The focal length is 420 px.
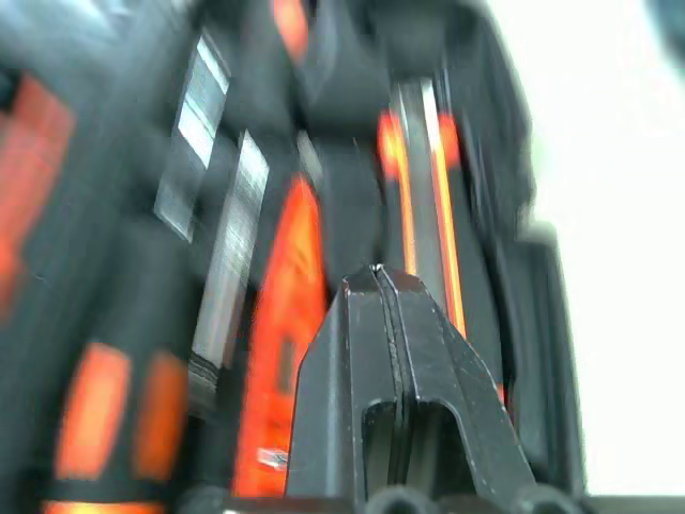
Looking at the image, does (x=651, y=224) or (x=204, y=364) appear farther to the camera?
(x=651, y=224)

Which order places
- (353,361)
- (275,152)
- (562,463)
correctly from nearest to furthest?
(353,361)
(562,463)
(275,152)

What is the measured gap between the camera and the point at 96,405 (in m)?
0.106

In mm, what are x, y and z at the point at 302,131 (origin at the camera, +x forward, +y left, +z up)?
(160, 14, 49)

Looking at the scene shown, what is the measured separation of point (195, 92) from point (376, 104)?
7.1cm

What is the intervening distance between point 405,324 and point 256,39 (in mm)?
156

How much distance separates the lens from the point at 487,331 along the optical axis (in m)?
0.124

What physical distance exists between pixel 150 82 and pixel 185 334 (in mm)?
98

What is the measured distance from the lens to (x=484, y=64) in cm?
17.4

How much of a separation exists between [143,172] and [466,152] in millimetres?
114

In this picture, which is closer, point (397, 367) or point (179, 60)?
point (397, 367)

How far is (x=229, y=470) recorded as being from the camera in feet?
0.348

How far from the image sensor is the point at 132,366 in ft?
0.361

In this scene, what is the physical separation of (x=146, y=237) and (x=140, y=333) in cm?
3.3

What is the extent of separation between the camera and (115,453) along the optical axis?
101 millimetres

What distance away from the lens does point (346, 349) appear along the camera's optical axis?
6.3 centimetres

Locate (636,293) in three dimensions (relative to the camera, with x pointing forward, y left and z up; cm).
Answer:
(15.4, -11.0, -1.3)

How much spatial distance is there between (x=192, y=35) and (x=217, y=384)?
0.482 feet

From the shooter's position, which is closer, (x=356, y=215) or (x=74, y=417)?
(x=74, y=417)

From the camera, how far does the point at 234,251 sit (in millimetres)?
132

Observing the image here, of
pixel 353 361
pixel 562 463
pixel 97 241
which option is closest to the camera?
pixel 353 361

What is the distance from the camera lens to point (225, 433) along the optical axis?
4.40 inches

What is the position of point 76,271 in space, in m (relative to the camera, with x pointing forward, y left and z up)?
(0.120, 0.075, -0.003)
